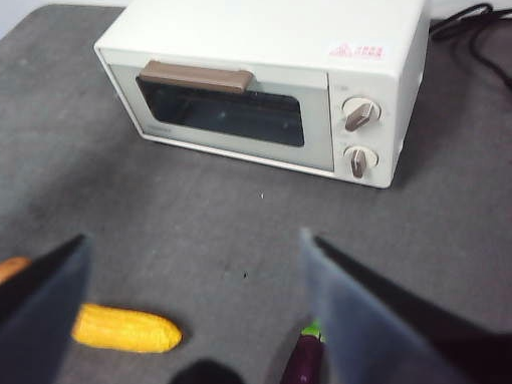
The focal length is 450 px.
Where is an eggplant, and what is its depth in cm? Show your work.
Position in the image: (305, 365)
Endpoints: (288, 361), (321, 369)
Size in the image = sqrt((321 - 288)^2 + (369 - 361)^2) = 34 px
Actual size ≈ 3.2 cm
Depth = focal length * actual size / size in the image = 450 * 3.2 / 34 = 42.4 cm
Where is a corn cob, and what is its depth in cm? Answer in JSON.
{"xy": [124, 329], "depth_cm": 49.0}
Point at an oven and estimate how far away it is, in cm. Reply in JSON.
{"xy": [273, 68], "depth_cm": 46.1}
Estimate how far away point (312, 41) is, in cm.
46.0
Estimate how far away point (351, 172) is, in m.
0.53
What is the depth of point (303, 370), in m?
0.43
